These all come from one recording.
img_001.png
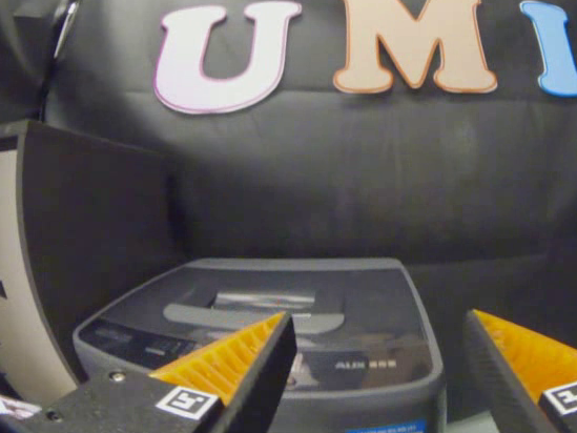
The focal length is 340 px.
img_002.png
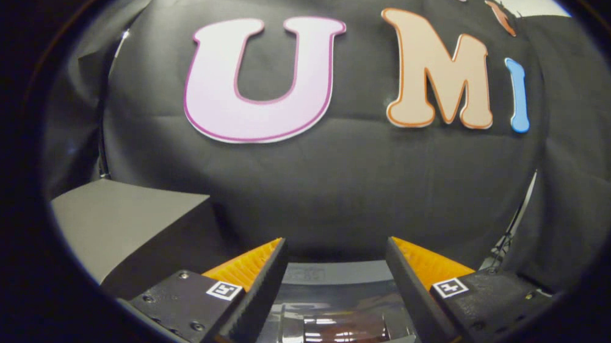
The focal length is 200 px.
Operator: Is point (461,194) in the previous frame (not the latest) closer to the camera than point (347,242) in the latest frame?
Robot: no
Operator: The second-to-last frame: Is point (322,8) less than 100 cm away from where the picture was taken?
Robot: yes
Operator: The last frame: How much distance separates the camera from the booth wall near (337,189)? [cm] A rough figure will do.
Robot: 34 cm
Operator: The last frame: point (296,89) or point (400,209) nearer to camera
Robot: point (296,89)
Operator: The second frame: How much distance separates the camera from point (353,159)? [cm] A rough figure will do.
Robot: 33 cm
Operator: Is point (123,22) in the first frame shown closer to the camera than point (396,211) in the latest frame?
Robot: no
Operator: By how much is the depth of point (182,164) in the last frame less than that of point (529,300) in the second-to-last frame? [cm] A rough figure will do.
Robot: 22 cm
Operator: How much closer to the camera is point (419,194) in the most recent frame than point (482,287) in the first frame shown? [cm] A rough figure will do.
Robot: 20 cm
